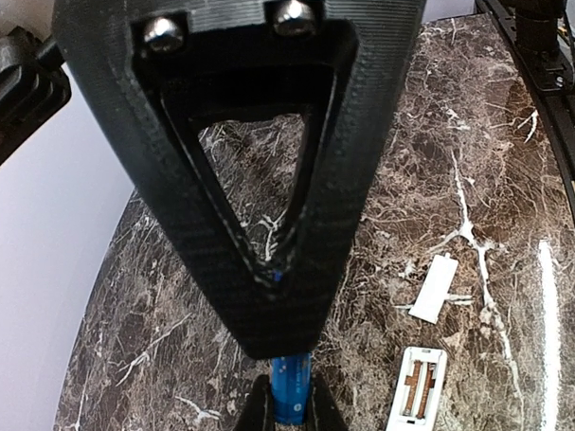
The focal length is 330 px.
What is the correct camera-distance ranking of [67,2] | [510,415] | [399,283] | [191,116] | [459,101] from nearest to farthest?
[67,2]
[191,116]
[510,415]
[399,283]
[459,101]

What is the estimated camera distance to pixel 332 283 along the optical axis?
6.1cm

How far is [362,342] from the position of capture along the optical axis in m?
0.271

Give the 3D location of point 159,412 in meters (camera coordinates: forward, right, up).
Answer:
(0.321, -0.153, -0.238)

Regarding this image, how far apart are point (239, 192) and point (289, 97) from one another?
0.376 metres

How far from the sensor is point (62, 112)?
1.685 feet

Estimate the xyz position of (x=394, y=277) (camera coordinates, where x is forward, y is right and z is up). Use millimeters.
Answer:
(289, 100, -57)

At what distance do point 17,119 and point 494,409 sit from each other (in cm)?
32.3

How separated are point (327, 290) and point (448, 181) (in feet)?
0.987

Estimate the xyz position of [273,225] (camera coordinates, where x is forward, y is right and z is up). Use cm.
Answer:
(39.2, -1.7, -1.3)

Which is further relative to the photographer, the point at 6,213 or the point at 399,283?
the point at 6,213

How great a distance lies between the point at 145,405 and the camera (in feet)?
1.097

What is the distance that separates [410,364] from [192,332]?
253 mm

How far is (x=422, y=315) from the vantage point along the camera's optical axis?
10.10 inches

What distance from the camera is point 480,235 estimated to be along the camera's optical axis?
26.6cm

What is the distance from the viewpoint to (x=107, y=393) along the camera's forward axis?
0.372 metres

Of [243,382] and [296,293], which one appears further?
[243,382]

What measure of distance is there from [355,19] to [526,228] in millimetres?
294

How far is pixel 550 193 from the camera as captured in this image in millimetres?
245

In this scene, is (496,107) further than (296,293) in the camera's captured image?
Yes

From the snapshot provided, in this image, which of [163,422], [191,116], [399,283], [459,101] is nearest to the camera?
[191,116]

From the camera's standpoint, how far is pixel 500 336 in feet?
0.703

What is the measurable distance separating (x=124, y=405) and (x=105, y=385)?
0.060 m
